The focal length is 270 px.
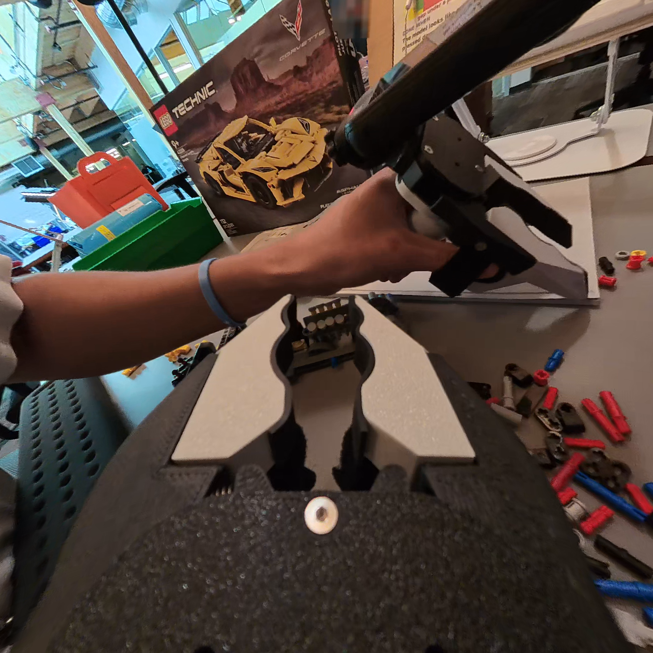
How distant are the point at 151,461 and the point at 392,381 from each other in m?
0.065

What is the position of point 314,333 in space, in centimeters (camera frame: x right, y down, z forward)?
(-1.1, 0.6, 24.1)

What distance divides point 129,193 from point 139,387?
1.335 meters

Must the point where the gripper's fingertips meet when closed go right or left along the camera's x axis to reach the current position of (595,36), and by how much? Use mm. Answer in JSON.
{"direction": "right", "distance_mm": 224}

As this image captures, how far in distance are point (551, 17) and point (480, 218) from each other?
0.075m

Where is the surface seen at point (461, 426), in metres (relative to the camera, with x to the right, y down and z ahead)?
(0.034, 0.025, 0.070)

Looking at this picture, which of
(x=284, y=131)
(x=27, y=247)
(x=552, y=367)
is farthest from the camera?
(x=27, y=247)

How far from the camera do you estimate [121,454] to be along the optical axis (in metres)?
0.064

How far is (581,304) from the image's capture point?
0.647ft

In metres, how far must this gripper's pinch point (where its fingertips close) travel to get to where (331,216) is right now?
0.078

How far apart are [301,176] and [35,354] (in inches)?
16.60

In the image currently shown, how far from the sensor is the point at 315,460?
0.193 m

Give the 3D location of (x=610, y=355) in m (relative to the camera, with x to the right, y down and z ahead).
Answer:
(0.173, 0.018, 0.167)

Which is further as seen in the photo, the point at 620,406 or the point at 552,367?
the point at 552,367

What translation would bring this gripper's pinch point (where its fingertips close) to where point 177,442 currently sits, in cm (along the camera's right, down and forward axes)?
(-3.5, 4.3, -8.6)

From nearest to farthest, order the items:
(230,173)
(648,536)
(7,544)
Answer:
(648,536) < (7,544) < (230,173)

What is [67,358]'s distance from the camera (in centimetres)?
23.5

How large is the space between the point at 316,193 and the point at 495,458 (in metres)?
0.500

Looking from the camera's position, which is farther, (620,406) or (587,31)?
(587,31)

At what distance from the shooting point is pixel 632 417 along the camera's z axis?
0.143 metres

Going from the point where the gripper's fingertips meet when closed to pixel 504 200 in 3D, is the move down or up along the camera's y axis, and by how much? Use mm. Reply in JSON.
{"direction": "up", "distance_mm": 74}

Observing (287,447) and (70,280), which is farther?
(70,280)

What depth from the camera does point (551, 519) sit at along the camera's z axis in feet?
0.172

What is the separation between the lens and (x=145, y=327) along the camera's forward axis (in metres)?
0.227

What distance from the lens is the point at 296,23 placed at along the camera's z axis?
0.333 m

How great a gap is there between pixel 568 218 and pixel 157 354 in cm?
40.5

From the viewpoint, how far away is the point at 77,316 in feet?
0.734
